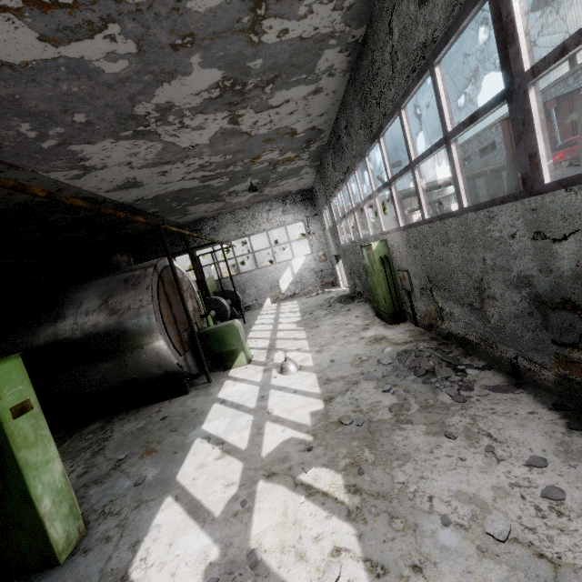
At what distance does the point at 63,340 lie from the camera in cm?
712

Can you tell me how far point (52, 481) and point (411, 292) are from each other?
7680 mm

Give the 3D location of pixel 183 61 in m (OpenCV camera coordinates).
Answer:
(-2.09, -4.46, 5.65)

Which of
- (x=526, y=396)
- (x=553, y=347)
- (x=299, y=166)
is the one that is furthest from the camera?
(x=299, y=166)

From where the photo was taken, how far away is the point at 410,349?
19.9 feet

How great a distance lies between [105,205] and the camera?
476 inches

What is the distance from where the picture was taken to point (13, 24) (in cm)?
411

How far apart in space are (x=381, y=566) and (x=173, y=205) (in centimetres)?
1555

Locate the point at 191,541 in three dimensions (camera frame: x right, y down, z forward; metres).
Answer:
(-1.09, 2.75, 3.19)

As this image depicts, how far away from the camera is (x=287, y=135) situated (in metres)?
10.4

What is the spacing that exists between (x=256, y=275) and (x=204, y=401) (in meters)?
14.0

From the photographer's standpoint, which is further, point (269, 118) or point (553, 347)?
point (269, 118)

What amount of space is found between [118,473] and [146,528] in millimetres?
1783

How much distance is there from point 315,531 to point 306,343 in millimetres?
6330

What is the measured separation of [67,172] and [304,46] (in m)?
7.49

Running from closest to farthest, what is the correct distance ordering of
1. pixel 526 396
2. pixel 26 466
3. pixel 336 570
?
pixel 336 570
pixel 26 466
pixel 526 396

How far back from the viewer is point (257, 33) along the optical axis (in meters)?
5.48

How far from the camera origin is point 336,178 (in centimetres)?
1228

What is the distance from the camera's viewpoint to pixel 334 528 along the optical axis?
2.88 metres

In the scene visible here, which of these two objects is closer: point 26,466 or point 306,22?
point 26,466

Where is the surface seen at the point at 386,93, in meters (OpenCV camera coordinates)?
(1.98, -4.13, 6.07)

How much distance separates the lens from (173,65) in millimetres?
5668
